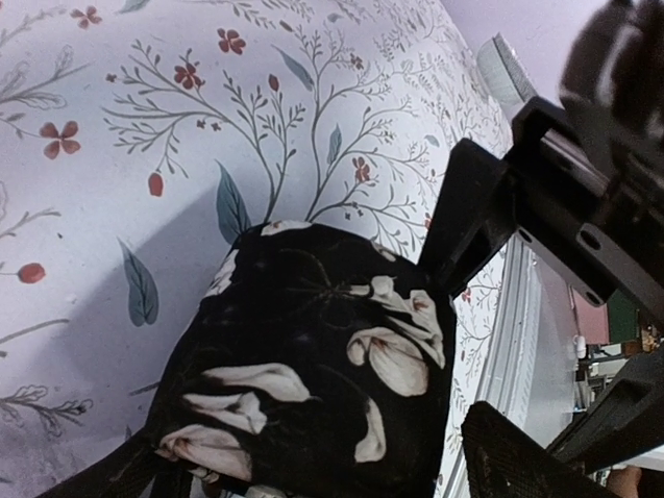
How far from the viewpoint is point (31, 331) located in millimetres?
69

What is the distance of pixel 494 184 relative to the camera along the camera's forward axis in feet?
0.316

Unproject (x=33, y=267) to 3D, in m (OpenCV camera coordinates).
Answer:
(-0.081, 0.005, 0.073)

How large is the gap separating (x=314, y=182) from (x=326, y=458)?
125 millimetres

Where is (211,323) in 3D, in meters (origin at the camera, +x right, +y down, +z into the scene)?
(-0.026, 0.016, 0.074)

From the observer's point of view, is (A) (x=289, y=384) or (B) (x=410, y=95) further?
(B) (x=410, y=95)

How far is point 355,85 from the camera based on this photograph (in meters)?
0.209

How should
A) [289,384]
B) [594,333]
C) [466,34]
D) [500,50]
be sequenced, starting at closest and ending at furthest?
1. [289,384]
2. [500,50]
3. [466,34]
4. [594,333]

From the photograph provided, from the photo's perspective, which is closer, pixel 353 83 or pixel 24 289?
pixel 24 289

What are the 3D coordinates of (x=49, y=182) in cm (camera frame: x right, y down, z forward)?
(-8.2, -1.9, 8.0)

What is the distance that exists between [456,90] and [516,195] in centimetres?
31.6

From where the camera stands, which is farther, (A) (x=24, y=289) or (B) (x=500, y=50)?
(B) (x=500, y=50)

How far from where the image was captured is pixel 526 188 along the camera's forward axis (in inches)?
4.42

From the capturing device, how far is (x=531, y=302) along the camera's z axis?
39.7cm

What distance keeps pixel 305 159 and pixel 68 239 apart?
10.8 centimetres

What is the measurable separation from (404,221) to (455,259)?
10.5cm

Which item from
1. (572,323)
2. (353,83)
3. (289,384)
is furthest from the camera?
(572,323)

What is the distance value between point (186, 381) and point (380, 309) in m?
0.045

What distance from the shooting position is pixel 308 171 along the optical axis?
0.160 meters

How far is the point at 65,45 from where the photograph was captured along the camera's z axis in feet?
0.280

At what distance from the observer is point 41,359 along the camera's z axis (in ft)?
0.228

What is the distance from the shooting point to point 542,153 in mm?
102

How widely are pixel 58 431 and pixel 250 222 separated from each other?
0.318ft
